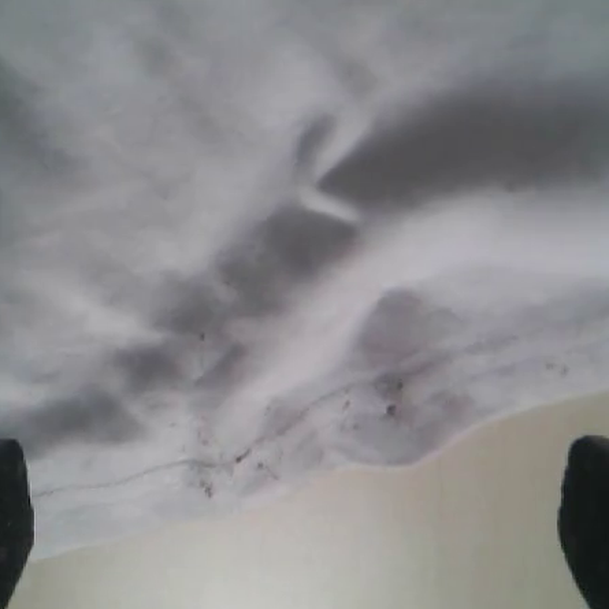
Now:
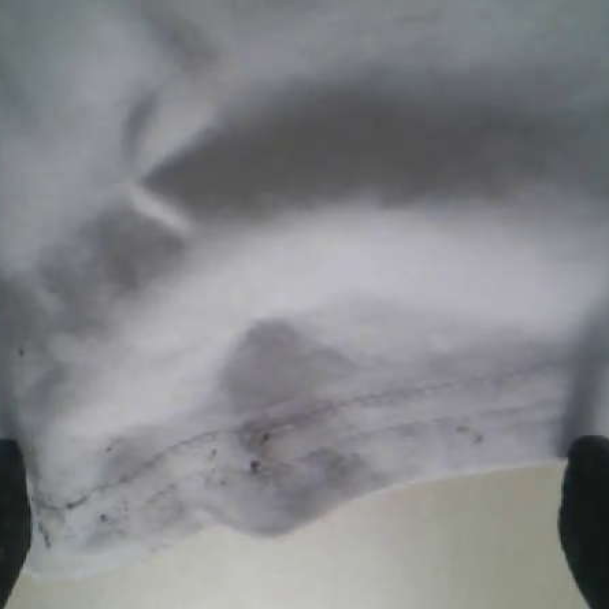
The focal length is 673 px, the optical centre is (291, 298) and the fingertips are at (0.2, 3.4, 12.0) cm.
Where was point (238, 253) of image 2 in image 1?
[391, 236]
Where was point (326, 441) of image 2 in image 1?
[444, 385]
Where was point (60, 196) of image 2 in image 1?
[242, 203]
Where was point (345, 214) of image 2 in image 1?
[466, 199]
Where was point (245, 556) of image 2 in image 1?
[372, 487]
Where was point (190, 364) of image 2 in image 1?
[336, 332]
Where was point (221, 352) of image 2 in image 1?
[357, 320]
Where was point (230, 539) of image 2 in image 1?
[359, 475]
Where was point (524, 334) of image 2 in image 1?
[604, 284]
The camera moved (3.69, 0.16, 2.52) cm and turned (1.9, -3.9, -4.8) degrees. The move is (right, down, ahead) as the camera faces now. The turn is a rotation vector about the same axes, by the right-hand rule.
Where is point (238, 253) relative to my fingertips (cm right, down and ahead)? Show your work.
Same point in image 1: (391, 236)
Lens distortion: small
Without the rotation = (391, 236) rotated by (-1.9, 3.9, 4.8) degrees = (442, 268)
Shift in x = 442 - 238 = 204 px
Pixels from centre = 442 - 291 = 151 px
Depth = (focal length * move right - pixels from centre * move ahead) / shift = (673 * 3.69 - 151 * 2.52) / 204 = (2483.37 - 380.52) / 204 = 2102.85 / 204 = 10.3 cm
Right of the camera = (x - centre x) * depth / focal length = (238 - 291) * 10.3 / 673 = -0.8 cm
Down from the camera = (y - centre y) * depth / focal length = (253 - 298) * 10.3 / 673 = -0.7 cm
From the fingertips = (right, down, depth) - fingertips = (-0.8, -0.7, 10.3) - (0.2, 3.4, 12.0) = (-1.0, -4.1, -1.7) cm
Is that point where the fingertips would close? no
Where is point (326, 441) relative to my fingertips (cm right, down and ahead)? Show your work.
Same point in image 1: (444, 385)
Lens distortion: small
Without the rotation = (444, 385) rotated by (-1.9, 3.9, 4.8) degrees = (485, 424)
Shift in x = 485 - 326 = 159 px
Pixels from centre = 485 - 291 = 194 px
Depth = (focal length * move right - pixels from centre * move ahead) / shift = (673 * 3.69 - 194 * 2.52) / 159 = (2483.37 - 488.88) / 159 = 1994.49 / 159 = 12.5 cm
Right of the camera = (x - centre x) * depth / focal length = (326 - 291) * 12.5 / 673 = 0.7 cm
Down from the camera = (y - centre y) * depth / focal length = (441 - 298) * 12.5 / 673 = 2.7 cm
From the fingertips = (right, down, depth) - fingertips = (0.7, 2.7, 12.5) - (0.2, 3.4, 12.0) = (0.5, -0.7, 0.5) cm
Is that point where the fingertips would close? maybe
